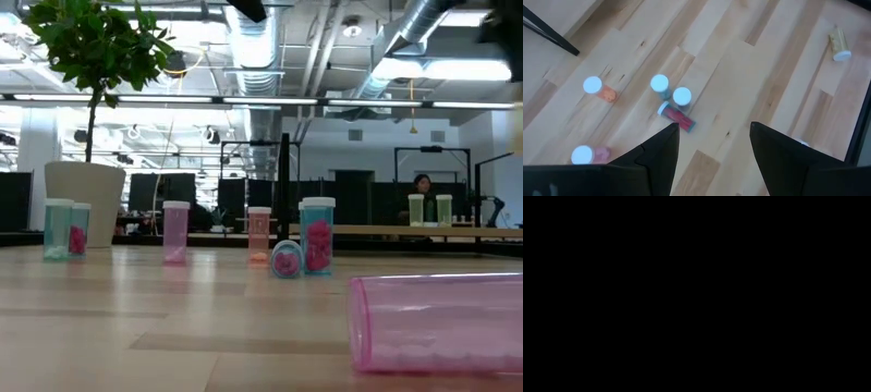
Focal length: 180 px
- Align with the maroon bottle at (676, 115): left or right? Reply in plain English.
- Left, I think.
- Given the gripper's current pointing direction, how far ahead of the fingertips is the maroon bottle at (676, 115)? Reply in plain English.
- 17.2 cm more.
